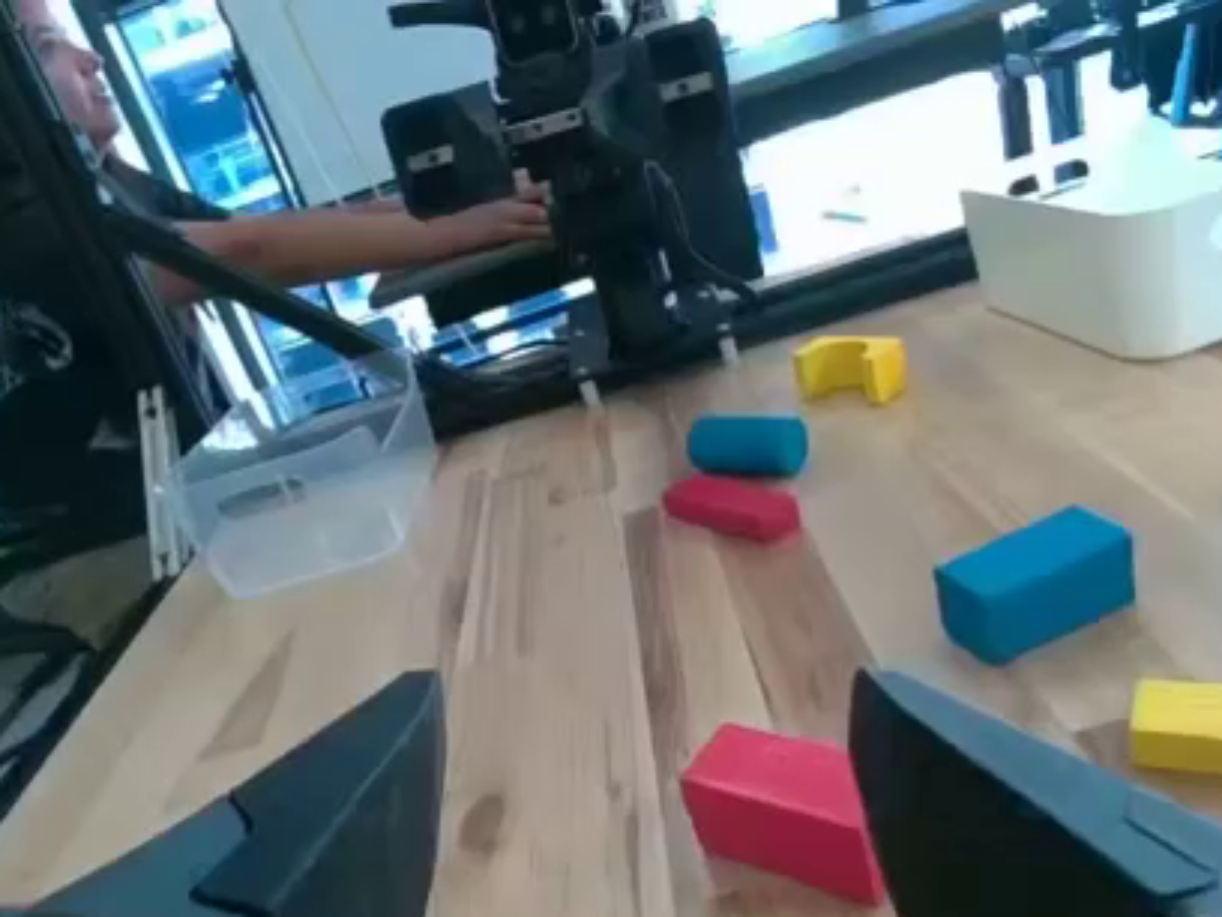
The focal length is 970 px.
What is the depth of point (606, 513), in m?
0.55
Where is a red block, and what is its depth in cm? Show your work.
Location: (771, 795)
Opposite edges: (772, 870), (814, 742)
Size in pixels = √((814 - 772)² + (870 - 742)²) = 135 px
Physical size ≈ 4.0 cm
Distance = focal length × physical size / size in pixels = 970 × 4.0 / 135 = 28.7 cm
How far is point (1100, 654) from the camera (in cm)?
32.8
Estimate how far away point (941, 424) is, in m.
0.52
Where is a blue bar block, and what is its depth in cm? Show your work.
Location: (1043, 582)
Opposite edges: (944, 626), (1129, 541)
Size in pixels = √((1129 - 944)² + (626 - 541)²) = 204 px
Physical size ≈ 6.8 cm
Distance = focal length × physical size / size in pixels = 970 × 6.8 / 204 = 32.3 cm
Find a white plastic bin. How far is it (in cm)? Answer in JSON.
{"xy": [1163, 256], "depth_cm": 47.2}
